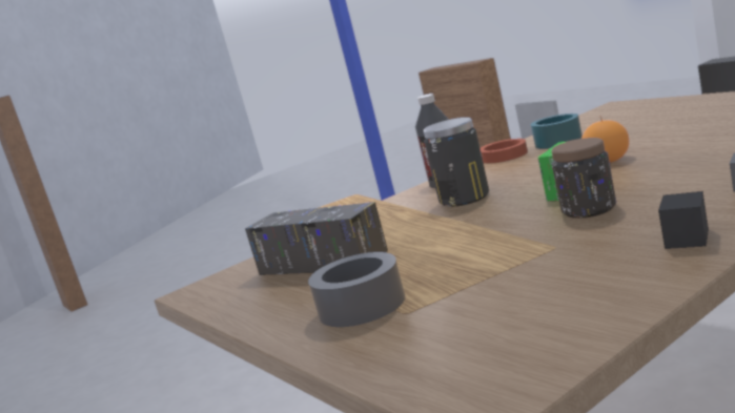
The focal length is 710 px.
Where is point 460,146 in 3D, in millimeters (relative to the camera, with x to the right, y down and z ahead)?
(150, -97, 1142)

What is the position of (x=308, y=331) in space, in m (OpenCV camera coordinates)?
(-0.069, 0.146, 0.826)

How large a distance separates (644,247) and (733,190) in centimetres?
19.6

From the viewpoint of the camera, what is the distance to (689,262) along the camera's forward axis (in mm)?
741

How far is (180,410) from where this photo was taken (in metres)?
2.169

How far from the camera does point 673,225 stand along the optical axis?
776 mm

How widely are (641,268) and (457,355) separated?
0.777 feet

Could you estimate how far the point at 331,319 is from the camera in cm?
81.6

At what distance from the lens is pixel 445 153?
1.148 metres

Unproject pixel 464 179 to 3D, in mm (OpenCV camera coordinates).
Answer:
(159, -45, 1155)

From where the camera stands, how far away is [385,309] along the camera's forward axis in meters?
0.809

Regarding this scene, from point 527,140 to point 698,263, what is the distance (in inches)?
32.96

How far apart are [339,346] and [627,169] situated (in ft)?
2.017

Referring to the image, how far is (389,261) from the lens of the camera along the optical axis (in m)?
0.841

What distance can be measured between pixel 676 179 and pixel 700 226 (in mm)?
276

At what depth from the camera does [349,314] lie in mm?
803

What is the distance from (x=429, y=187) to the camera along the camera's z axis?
4.443ft

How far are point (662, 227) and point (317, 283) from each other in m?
0.397
